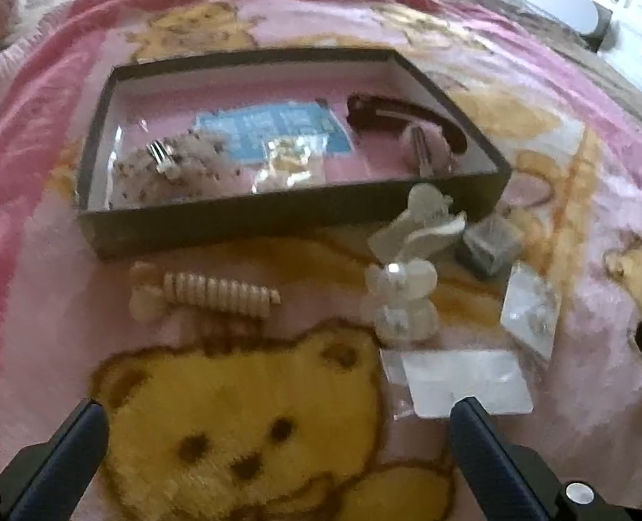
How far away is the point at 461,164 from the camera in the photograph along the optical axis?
0.34m

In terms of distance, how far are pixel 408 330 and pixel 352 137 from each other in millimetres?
195

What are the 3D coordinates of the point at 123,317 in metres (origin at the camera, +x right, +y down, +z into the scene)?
(-0.108, 0.031, 0.210)

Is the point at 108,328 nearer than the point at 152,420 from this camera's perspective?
No

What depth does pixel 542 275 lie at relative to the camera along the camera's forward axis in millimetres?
273

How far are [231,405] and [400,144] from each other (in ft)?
0.83

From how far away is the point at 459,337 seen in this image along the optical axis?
8.90 inches

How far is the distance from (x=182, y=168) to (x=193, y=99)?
0.491ft

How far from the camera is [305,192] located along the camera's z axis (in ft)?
0.80

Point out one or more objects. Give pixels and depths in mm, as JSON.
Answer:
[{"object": "tray", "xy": [276, 226], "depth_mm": 260}, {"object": "blue card", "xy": [276, 128], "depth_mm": 340}]

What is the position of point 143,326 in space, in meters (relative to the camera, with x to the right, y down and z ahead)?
(-0.094, 0.035, 0.207)

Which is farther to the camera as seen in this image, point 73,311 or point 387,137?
point 387,137

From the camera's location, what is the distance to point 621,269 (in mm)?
293

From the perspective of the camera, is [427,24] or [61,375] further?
[427,24]

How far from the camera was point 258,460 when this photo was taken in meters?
0.17

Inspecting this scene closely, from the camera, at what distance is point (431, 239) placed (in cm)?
24.7

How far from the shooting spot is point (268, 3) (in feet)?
1.95

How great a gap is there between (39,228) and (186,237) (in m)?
0.12
